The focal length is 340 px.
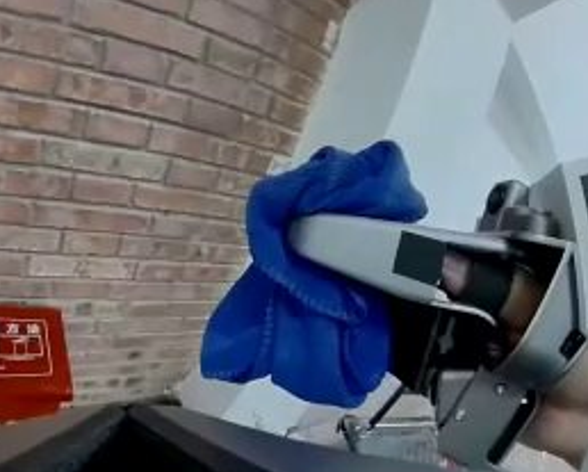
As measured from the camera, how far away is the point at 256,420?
3.095 ft

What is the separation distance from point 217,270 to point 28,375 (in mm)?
539

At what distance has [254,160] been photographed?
0.79m

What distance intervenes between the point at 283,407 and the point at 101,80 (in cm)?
94.5

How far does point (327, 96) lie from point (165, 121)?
0.39m

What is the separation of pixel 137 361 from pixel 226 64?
0.81 m

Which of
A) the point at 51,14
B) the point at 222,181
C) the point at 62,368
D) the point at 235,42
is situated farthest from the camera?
the point at 222,181

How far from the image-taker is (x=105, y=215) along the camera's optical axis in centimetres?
59.9

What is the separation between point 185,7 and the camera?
0.52 m

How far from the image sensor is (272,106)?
0.75 metres

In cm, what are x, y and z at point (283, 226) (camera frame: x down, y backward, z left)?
(-0.5, -18.4, 0.5)

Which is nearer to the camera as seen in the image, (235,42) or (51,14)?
(51,14)

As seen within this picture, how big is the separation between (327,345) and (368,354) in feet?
0.08

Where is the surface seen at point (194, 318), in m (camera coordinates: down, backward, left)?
(0.234, -0.938, 0.265)

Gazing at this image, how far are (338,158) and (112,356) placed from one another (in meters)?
0.88

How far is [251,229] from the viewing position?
18.0 cm

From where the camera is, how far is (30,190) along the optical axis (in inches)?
18.53

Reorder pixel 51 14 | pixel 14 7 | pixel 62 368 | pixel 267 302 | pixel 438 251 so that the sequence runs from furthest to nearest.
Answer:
pixel 62 368
pixel 51 14
pixel 14 7
pixel 267 302
pixel 438 251

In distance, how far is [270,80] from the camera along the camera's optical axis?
71.1 cm

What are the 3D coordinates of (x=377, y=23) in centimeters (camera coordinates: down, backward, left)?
(-43.2, -71.9, -20.4)

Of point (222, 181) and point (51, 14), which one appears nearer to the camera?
point (51, 14)

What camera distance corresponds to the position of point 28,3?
1.119 ft

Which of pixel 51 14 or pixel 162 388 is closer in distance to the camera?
pixel 51 14
